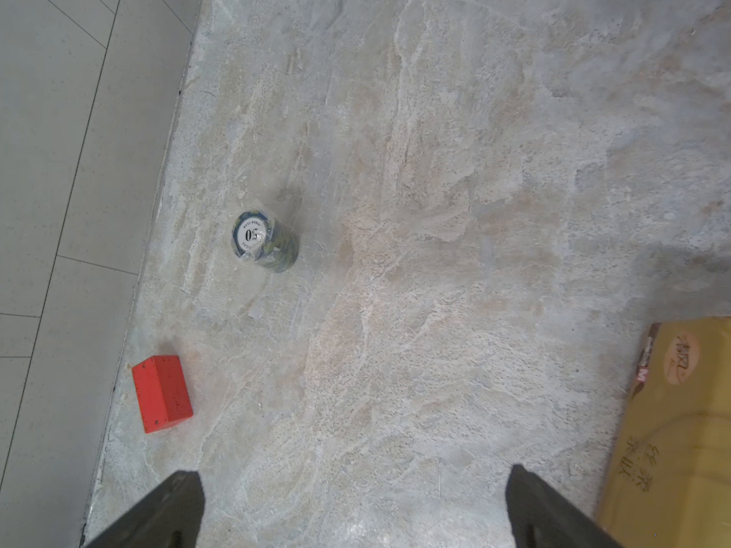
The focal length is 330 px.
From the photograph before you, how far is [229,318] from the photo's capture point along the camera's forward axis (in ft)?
1.00

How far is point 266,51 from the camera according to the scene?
0.35 meters

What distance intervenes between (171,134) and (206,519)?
14.36 inches

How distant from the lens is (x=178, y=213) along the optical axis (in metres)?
0.34

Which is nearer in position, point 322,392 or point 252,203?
point 322,392

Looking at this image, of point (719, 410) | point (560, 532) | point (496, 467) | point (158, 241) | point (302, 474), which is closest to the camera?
point (560, 532)

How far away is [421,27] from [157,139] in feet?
0.99

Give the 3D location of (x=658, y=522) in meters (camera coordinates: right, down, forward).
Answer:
(0.138, 0.109, 0.154)

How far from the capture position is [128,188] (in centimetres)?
36.2

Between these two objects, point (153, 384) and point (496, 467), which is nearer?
point (496, 467)

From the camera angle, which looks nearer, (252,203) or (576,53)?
(576,53)

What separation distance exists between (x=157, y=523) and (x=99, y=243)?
37.2 cm

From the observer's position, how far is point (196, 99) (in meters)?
0.36

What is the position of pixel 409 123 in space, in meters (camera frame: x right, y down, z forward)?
(0.037, -0.117, 0.288)

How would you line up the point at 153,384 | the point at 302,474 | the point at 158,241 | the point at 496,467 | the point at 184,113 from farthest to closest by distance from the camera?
the point at 184,113 → the point at 158,241 → the point at 153,384 → the point at 302,474 → the point at 496,467

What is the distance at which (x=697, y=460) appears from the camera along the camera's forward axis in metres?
0.15

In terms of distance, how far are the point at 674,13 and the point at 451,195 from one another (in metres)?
0.18

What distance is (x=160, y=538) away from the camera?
0.228 ft

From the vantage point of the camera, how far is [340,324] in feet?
0.90

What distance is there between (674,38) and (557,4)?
0.266ft

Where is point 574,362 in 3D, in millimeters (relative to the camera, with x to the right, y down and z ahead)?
(139, 56, 223)

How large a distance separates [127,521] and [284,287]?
0.23 m

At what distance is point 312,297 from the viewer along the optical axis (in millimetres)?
285
